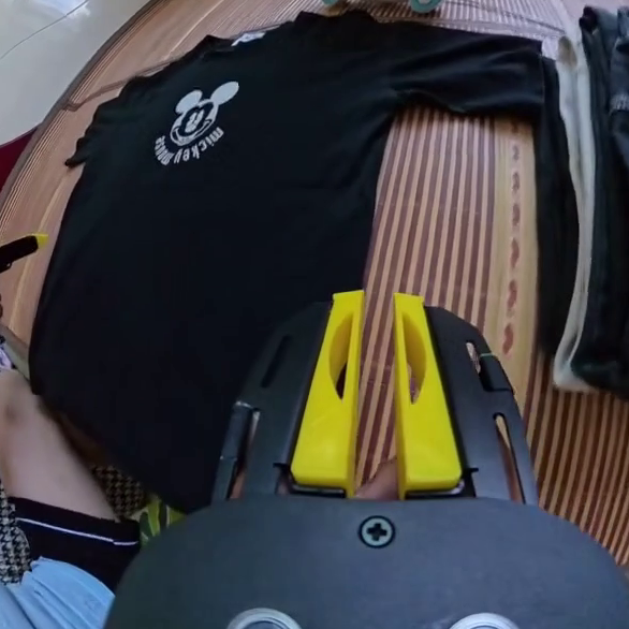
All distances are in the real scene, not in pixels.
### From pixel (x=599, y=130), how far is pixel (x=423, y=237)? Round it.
7 in

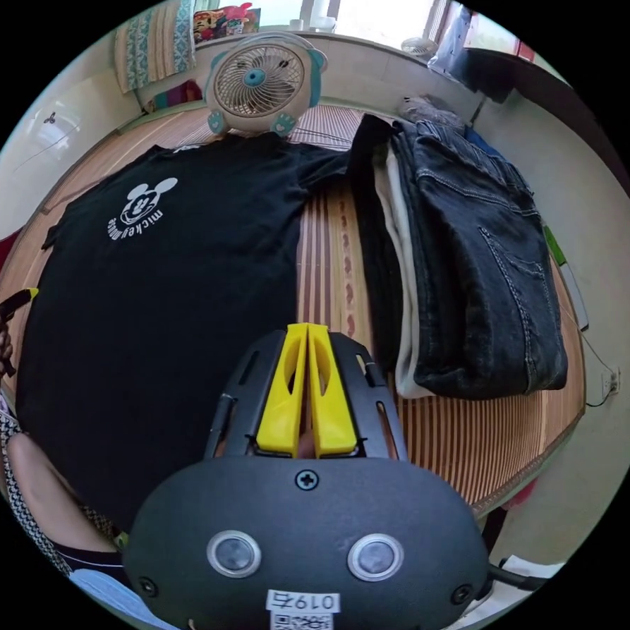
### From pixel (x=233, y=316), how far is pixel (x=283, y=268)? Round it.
3 in

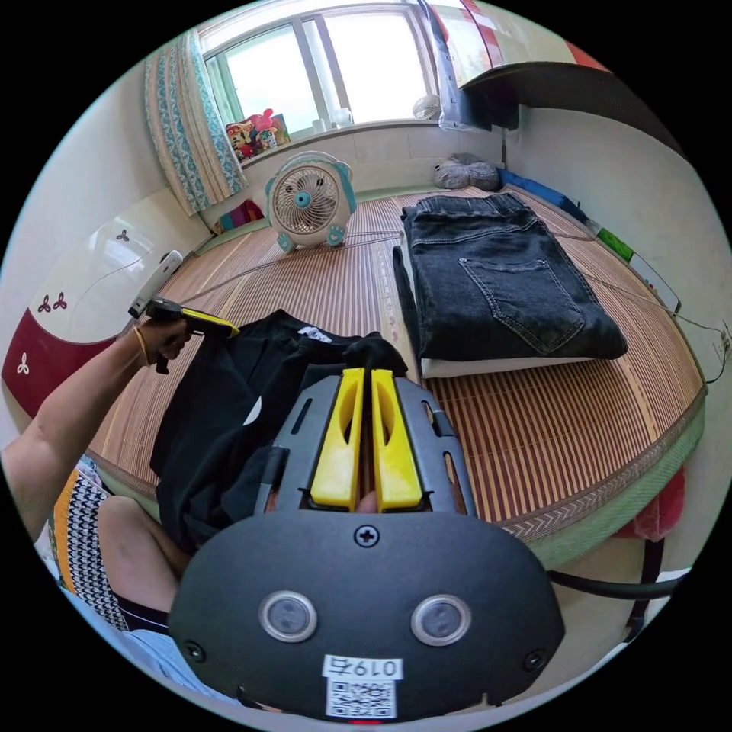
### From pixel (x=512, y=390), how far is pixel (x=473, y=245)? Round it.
9 in

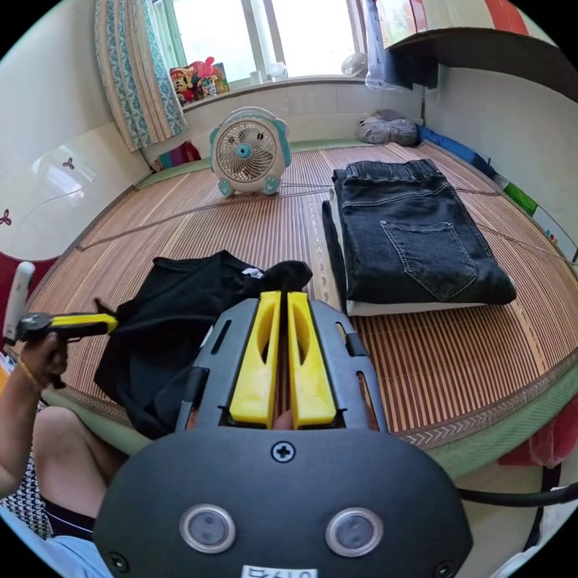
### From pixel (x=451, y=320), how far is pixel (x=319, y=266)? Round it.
12 in

